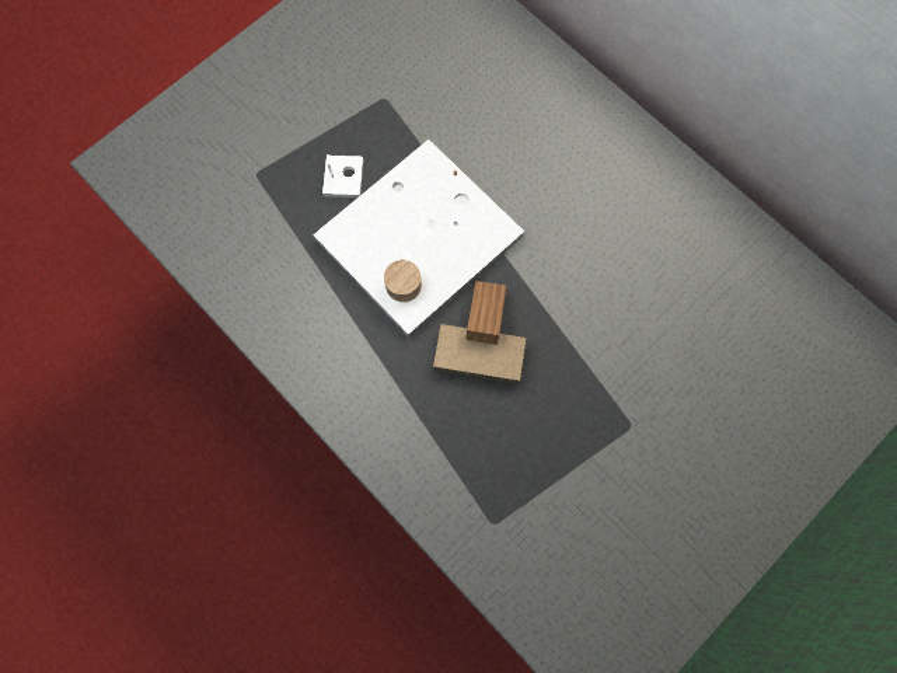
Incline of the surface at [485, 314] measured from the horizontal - 21°
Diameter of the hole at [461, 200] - 22 millimetres
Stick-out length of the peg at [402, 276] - 32 millimetres
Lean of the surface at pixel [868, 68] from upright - 0°
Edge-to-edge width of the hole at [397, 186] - 17 millimetres
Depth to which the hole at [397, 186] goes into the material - 12 millimetres
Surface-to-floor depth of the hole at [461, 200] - 9 millimetres
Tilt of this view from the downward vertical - 16°
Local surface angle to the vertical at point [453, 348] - 90°
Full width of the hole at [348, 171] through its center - 18 millimetres
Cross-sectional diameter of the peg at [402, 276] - 49 millimetres
